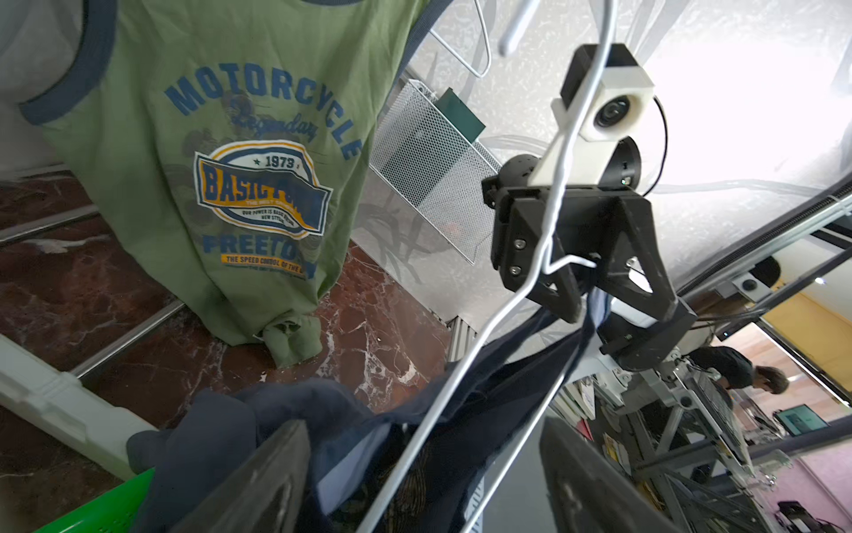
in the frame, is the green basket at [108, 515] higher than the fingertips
No.
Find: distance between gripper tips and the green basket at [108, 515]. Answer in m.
0.297 metres.
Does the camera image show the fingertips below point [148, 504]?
No.
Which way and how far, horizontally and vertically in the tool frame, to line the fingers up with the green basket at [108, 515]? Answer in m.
0.237 metres left, then 0.169 metres down.
